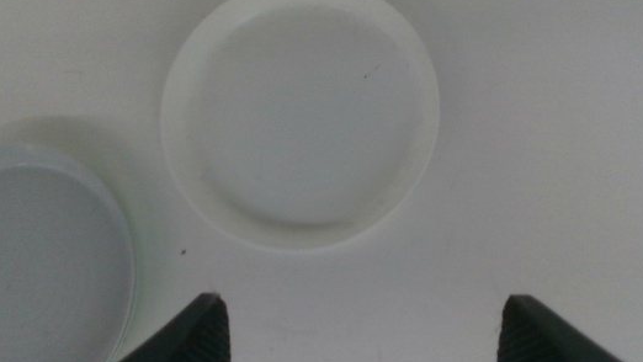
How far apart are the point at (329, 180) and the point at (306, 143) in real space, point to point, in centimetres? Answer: 3.0 centimetres
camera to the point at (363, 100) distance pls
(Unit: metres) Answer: 0.377 metres
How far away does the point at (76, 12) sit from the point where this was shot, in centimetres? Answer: 42.5 centimetres
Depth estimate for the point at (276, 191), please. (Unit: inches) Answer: 14.9 inches
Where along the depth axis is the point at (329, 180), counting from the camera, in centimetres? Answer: 37.3 centimetres
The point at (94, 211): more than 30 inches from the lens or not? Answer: no
